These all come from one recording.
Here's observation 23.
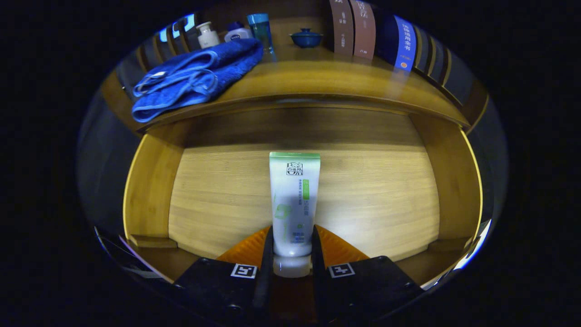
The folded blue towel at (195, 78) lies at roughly 0.089 m from the camera.
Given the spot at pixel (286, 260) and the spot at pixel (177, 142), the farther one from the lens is the spot at pixel (177, 142).
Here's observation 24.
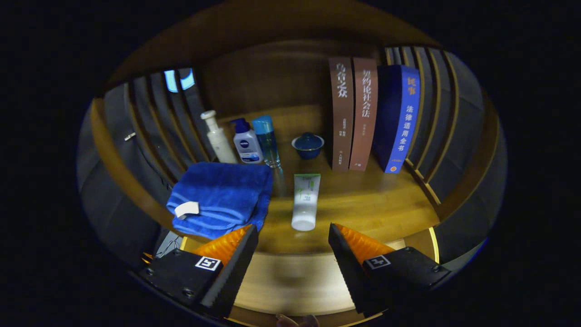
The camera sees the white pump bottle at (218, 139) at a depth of 0.296 m.
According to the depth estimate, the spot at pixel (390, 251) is 0.071 m from the camera.
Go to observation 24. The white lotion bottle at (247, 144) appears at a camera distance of 0.328 m.
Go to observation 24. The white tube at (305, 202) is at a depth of 0.218 m.
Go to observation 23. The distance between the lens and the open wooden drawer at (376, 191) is 0.181 m.
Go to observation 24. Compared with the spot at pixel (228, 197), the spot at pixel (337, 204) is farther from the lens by 0.038 m.
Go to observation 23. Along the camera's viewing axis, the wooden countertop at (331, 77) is 0.118 m out.
